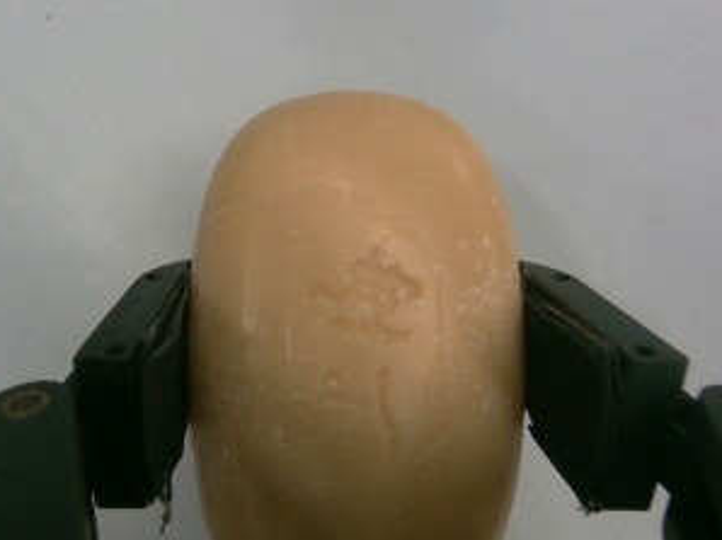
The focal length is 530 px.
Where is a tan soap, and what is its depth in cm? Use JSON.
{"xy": [354, 301], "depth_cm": 7.5}
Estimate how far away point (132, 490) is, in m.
0.071
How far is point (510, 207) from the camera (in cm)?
15.6
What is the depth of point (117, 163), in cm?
15.2
